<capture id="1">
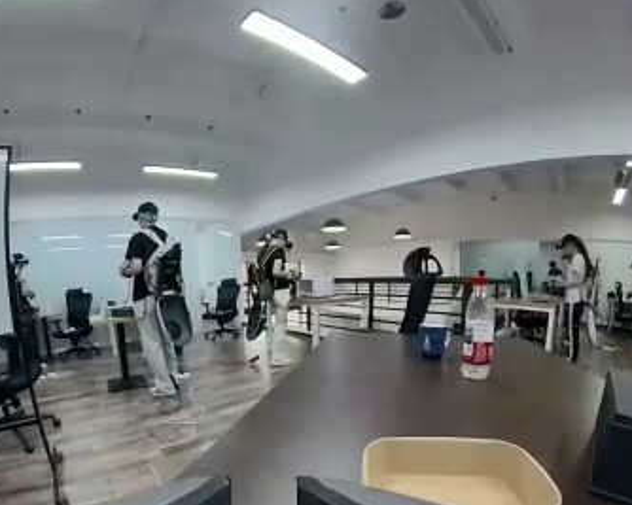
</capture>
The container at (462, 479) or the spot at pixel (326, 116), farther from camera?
The spot at pixel (326, 116), by depth.

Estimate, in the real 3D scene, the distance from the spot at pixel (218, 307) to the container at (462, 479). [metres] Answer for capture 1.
Approximately 5.03m.

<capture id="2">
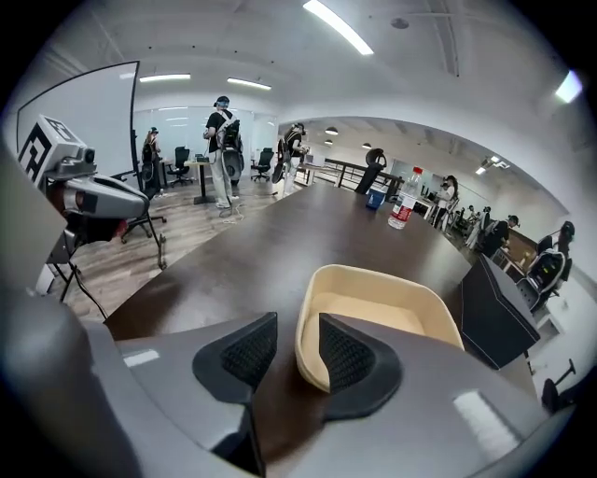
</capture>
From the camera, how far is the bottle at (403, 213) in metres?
Roughly 0.43m.

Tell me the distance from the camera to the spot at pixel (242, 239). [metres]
I'd estimate 0.26m.

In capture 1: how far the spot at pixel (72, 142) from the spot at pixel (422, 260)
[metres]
5.30m or so.

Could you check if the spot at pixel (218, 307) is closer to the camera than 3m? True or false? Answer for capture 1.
false

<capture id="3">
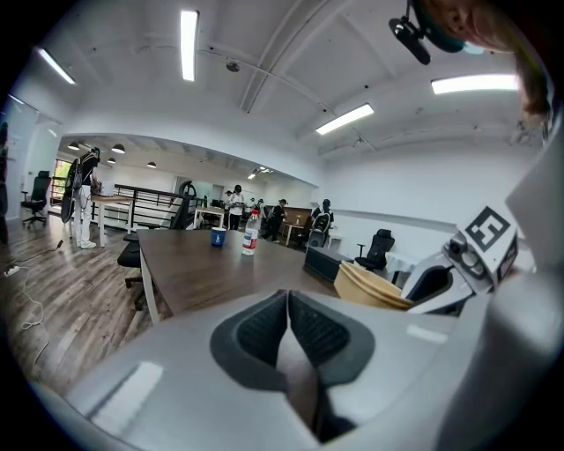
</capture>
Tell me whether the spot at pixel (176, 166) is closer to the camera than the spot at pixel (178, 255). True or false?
false

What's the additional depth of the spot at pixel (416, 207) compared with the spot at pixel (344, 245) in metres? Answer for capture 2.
The spot at pixel (416, 207) is farther by 3.07m.

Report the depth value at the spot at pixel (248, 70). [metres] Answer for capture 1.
Its depth is about 3.55m.

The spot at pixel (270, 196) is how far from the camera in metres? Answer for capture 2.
That's 3.16m.

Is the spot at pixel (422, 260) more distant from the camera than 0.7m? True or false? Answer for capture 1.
true

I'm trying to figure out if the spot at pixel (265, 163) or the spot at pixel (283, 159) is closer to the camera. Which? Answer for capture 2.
The spot at pixel (283, 159) is nearer.

